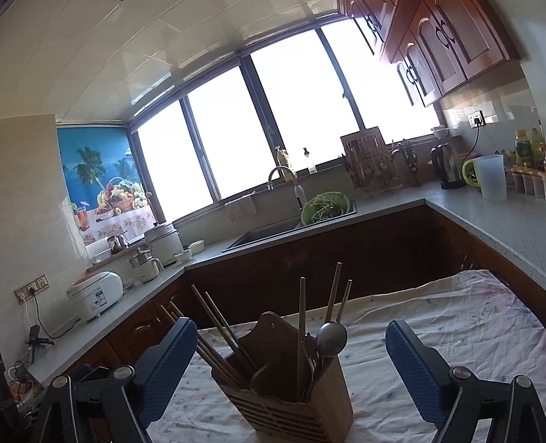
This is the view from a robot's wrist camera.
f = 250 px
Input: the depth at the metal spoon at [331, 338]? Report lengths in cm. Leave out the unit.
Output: 21.6
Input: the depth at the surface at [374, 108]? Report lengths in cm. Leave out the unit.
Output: 166.6
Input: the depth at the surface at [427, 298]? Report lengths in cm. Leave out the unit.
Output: 42.2
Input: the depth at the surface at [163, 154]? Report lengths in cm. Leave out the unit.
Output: 225.4
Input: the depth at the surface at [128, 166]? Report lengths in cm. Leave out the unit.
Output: 212.8
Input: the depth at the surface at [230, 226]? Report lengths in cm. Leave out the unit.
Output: 198.4
